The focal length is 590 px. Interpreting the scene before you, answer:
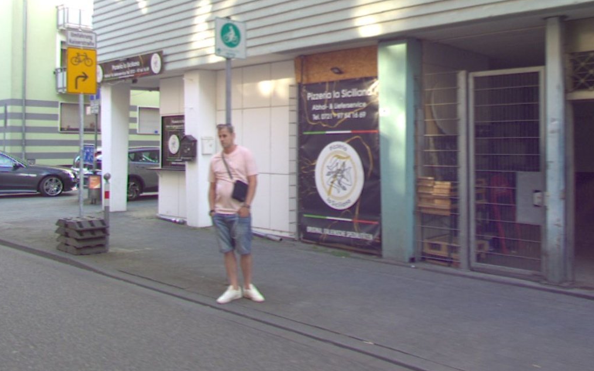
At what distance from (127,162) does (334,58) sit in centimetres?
686

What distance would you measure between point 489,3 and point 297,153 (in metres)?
4.02

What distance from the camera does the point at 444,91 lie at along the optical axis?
811cm

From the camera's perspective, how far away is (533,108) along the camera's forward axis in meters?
14.3

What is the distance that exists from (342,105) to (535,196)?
10.5 ft

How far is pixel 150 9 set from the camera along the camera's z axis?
1178 cm

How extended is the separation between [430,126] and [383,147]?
2.48ft

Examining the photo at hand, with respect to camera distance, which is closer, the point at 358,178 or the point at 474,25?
the point at 474,25

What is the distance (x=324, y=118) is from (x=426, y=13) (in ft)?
7.97

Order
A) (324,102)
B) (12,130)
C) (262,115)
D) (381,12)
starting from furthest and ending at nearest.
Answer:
(12,130), (262,115), (324,102), (381,12)

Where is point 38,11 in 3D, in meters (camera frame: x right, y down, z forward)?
(-11.33, -7.50, 26.16)

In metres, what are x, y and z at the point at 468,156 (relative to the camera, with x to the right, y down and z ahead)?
(2.19, -0.35, 7.30)

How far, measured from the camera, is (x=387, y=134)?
7.96 m

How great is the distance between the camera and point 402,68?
769 centimetres

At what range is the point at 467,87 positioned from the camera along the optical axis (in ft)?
23.7

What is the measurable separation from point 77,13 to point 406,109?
22.6 meters

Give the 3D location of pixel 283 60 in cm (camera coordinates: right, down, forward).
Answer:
(-22, -209, 995)

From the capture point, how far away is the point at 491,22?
6926 mm

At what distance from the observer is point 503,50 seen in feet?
29.3

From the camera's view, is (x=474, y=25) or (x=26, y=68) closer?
(x=474, y=25)

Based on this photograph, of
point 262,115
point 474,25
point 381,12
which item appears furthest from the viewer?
point 262,115

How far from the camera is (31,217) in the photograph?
44.0 feet

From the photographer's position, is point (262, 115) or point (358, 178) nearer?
point (358, 178)
